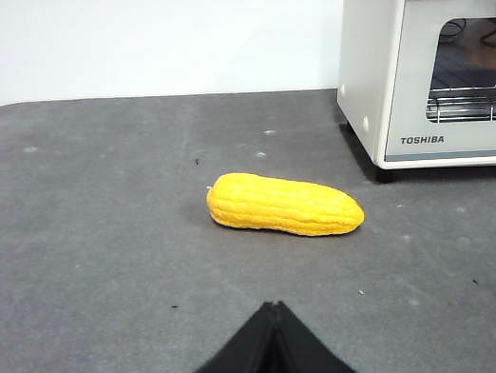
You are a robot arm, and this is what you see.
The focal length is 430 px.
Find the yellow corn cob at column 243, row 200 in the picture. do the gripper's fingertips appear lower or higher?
The gripper's fingertips are lower in the picture.
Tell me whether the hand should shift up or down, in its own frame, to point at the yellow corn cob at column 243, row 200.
Go down.
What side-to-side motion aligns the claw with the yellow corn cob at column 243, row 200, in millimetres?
Roughly 26 millimetres to the left.
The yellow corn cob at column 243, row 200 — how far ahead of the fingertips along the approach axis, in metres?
Close to 0.240 metres.
